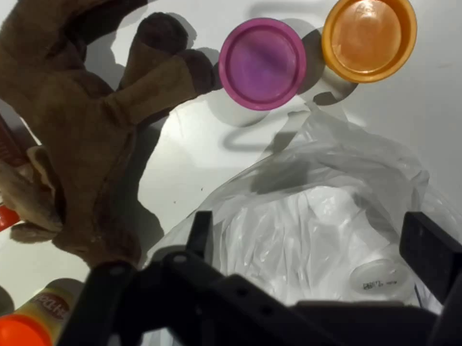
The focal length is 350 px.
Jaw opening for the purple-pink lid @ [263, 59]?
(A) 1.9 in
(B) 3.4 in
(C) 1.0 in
(A)

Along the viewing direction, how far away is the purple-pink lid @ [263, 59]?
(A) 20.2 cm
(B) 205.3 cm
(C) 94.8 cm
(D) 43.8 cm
(A)

